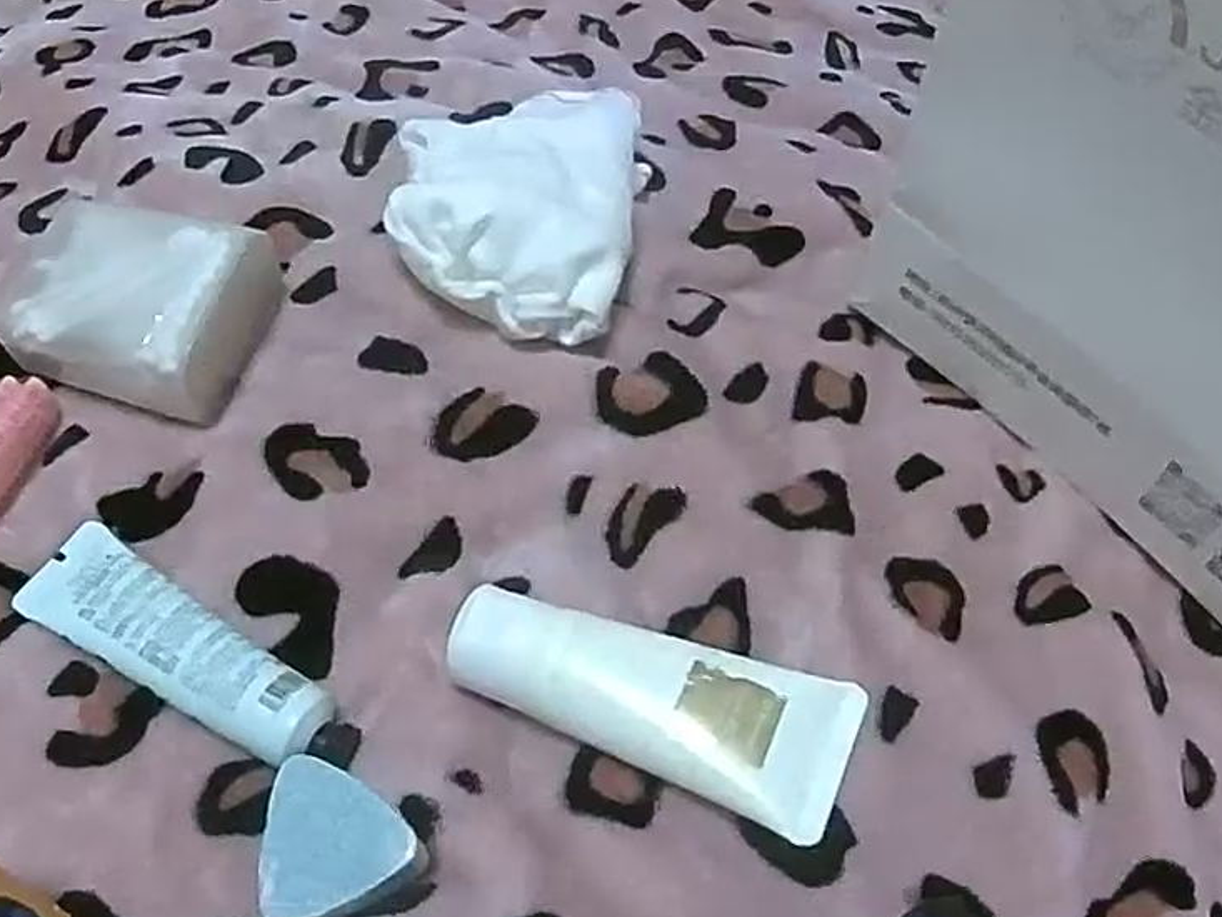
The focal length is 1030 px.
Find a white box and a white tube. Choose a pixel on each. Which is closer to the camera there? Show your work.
White box: at (1184, 167), depth ≈ 20.2 cm
White tube: at (757, 739), depth ≈ 24.2 cm
Comparison: 20.2 < 24.2
Closer to the camera: white box
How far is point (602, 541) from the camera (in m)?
0.30
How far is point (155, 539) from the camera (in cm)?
30.2
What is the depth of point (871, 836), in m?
0.25
